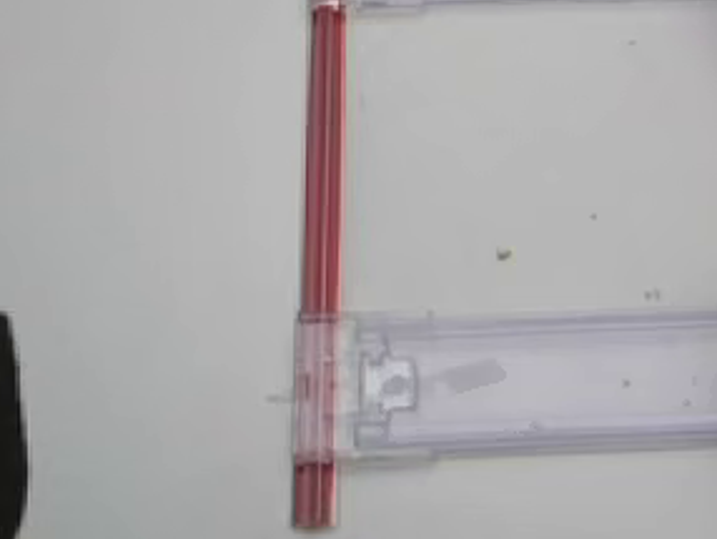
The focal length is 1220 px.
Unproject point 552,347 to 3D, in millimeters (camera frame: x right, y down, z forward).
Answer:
(52, 21, 334)

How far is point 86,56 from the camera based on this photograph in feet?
1.244

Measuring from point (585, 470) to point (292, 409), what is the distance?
3.07 inches

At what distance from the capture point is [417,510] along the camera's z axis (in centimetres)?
32.2

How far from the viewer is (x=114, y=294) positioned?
351 mm

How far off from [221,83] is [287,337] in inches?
3.27

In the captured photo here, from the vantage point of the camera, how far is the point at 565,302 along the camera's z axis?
0.338 meters

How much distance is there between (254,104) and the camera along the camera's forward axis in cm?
36.8

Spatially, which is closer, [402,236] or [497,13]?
[402,236]

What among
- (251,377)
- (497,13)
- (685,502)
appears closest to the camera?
(685,502)

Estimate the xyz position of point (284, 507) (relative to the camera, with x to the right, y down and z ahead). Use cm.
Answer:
(-1.8, 6.0, 32.6)

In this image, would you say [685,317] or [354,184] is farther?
[354,184]

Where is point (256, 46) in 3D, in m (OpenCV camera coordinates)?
(-0.031, -0.068, 0.375)

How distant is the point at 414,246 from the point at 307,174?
3.9 centimetres

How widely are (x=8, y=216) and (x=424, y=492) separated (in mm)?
142

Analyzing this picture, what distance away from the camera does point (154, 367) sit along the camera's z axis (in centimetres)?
34.2

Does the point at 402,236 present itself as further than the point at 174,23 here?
No

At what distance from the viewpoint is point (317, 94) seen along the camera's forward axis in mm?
368

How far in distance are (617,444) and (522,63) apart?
0.117m

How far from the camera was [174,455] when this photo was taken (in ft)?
1.093

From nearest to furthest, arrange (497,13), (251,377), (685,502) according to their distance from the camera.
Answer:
(685,502)
(251,377)
(497,13)

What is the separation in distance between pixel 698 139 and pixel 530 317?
75 mm

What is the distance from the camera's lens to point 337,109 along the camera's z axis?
1.199 ft
